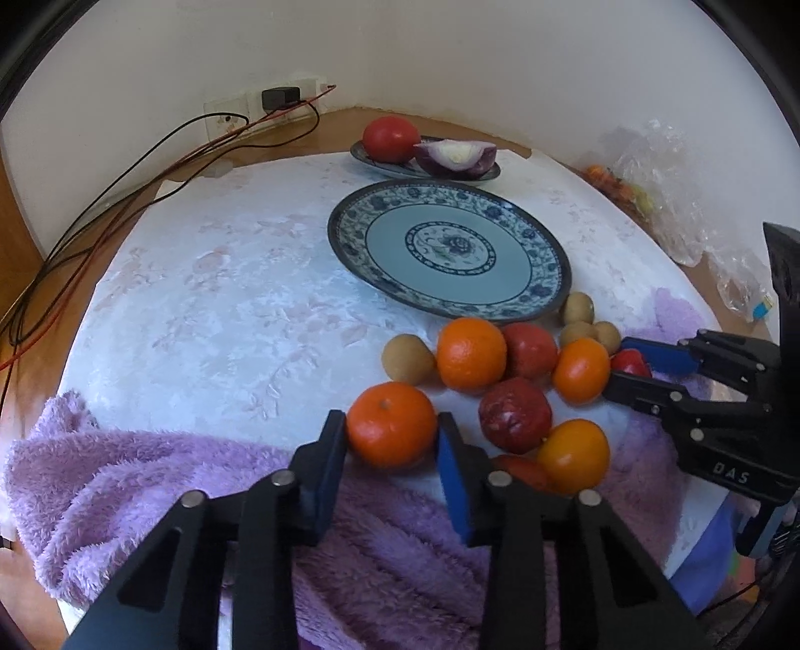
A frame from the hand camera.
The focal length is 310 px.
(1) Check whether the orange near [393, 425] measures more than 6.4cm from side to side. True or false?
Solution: False
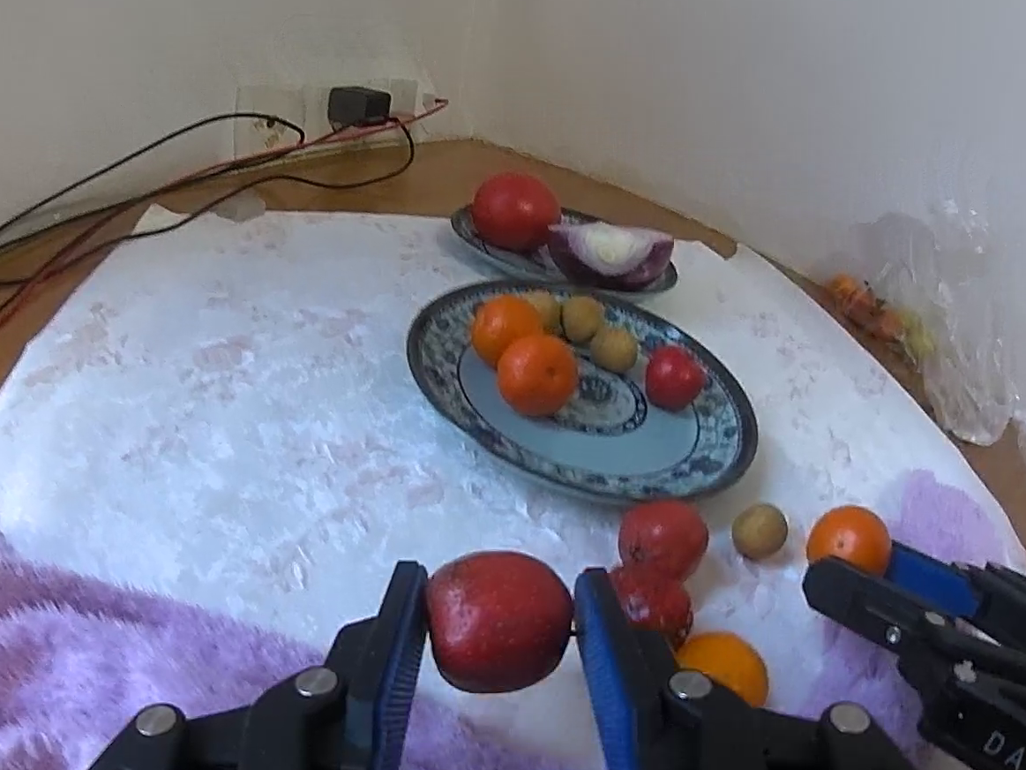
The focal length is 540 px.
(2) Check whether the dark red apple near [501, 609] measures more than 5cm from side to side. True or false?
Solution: False
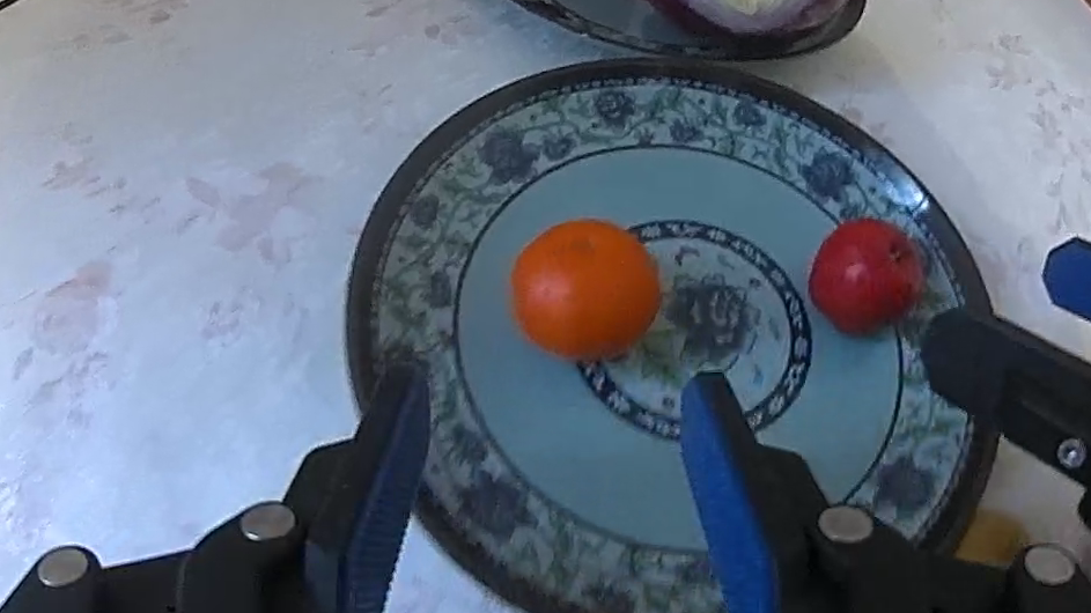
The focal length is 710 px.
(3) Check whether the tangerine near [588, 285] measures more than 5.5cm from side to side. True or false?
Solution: False
